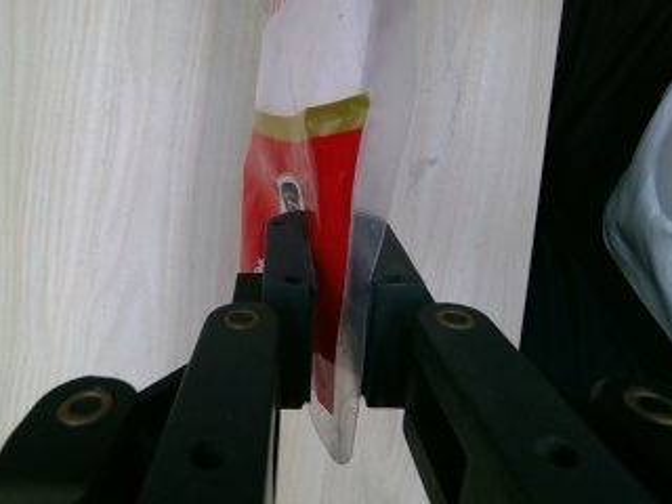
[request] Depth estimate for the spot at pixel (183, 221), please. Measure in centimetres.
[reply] 27.9 centimetres.
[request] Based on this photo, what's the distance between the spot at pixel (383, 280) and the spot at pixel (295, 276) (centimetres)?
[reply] 1.6 centimetres.
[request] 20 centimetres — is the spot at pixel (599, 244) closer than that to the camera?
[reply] No.
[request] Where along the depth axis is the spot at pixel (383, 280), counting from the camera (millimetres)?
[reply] 85 millimetres.
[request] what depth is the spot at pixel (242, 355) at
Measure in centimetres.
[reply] 6.7 centimetres.
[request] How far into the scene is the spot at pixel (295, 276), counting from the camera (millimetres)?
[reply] 86 millimetres.
